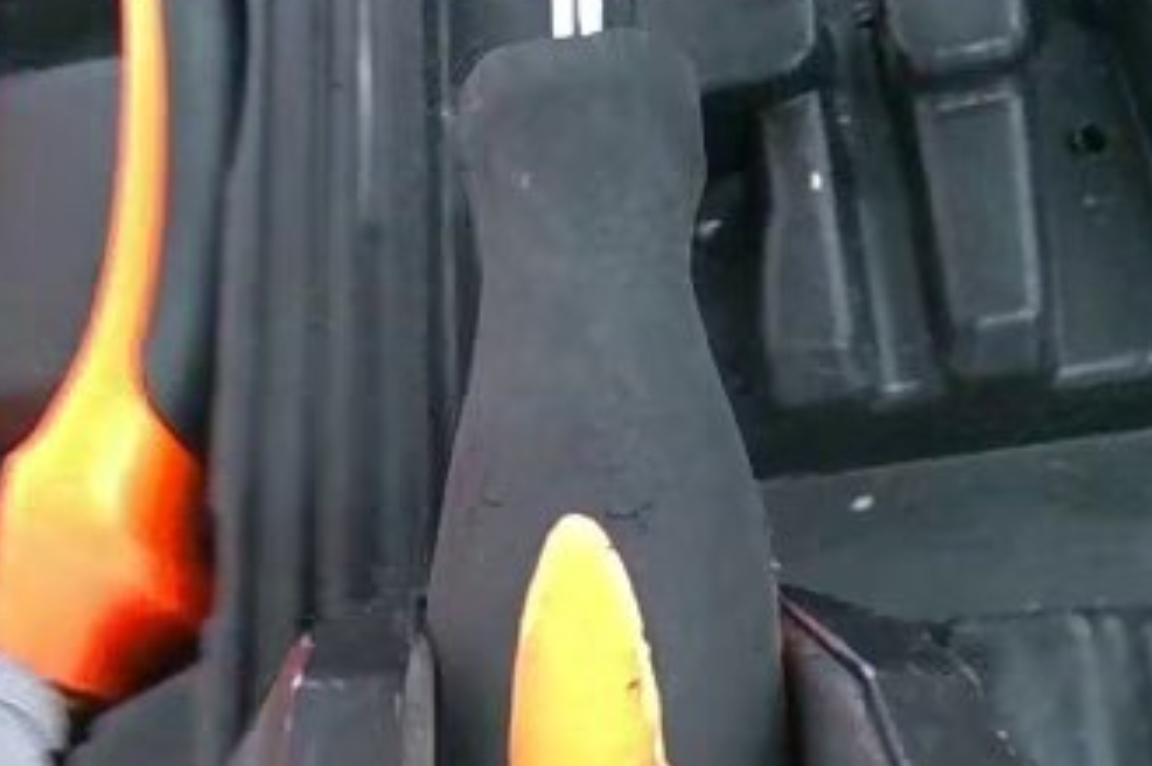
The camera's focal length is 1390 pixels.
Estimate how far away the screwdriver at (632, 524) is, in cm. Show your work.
True span: about 2.0 cm
Opposite edges: (440, 529), (766, 522)
Span in the image = sqrt((766 - 440)^2 + (529 - 522)^2) = 326 px
Distance = focal length * true span / span in the image = 1390 * 2.0 / 326 = 8.5 cm
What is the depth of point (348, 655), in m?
0.081
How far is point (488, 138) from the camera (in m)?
0.095
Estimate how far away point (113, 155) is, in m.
0.151
